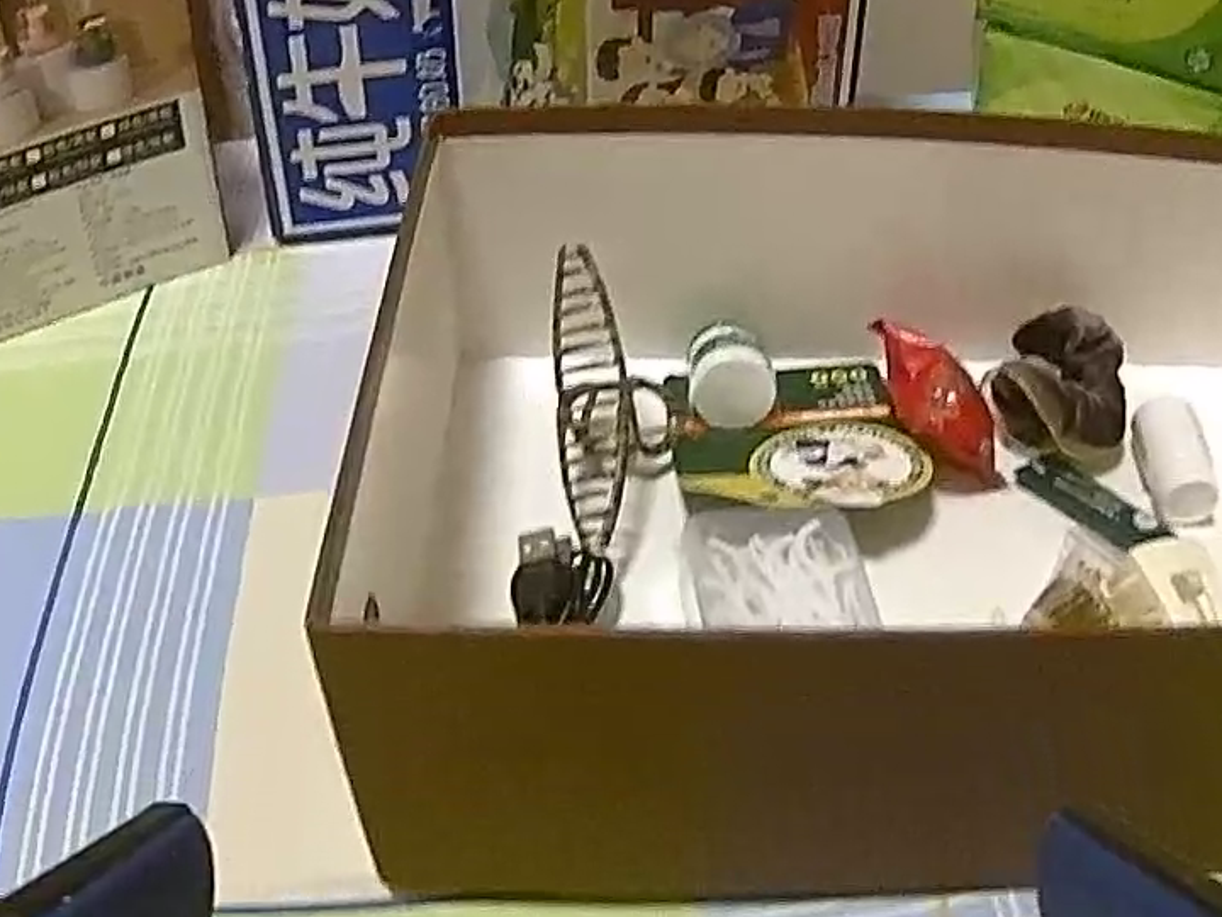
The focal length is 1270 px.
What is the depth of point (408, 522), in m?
0.38
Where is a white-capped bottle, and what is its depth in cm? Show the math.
Pixel: (732, 374)
Edges: (730, 323), (730, 430)
Span in pixels = 430 - 323 = 107 px
Real span ≈ 4.1 cm
Depth = focal length · real span / span in pixels = 1270 · 4.1 / 107 = 48.7 cm
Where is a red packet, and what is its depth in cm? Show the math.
Pixel: (936, 399)
Edges: (875, 321), (1000, 486)
Span in pixels = √((1000 - 875)² + (486 - 321)²) = 207 px
Real span ≈ 7.9 cm
Depth = focal length · real span / span in pixels = 1270 · 7.9 / 207 = 48.5 cm
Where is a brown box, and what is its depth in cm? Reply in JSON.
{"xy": [927, 756], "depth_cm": 29.6}
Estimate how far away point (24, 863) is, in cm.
34.9
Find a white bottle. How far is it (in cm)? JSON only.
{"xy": [1177, 459], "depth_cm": 44.6}
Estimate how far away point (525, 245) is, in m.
0.48
